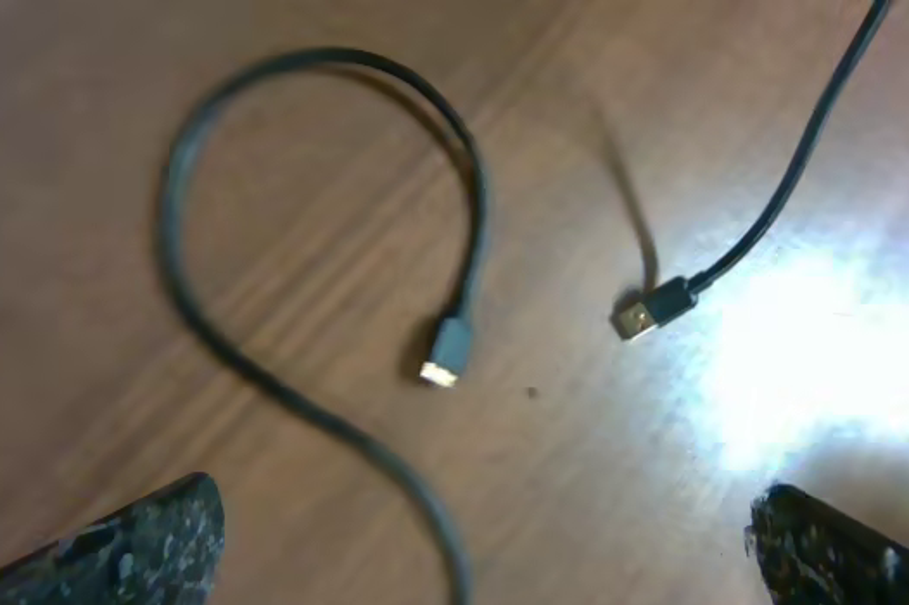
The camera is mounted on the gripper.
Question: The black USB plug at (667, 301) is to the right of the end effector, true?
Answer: Yep

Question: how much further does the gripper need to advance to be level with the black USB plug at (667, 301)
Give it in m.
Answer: Approximately 0.158 metres

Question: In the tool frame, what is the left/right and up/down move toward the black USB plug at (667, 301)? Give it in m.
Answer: Right 0.075 metres, down 0.034 metres

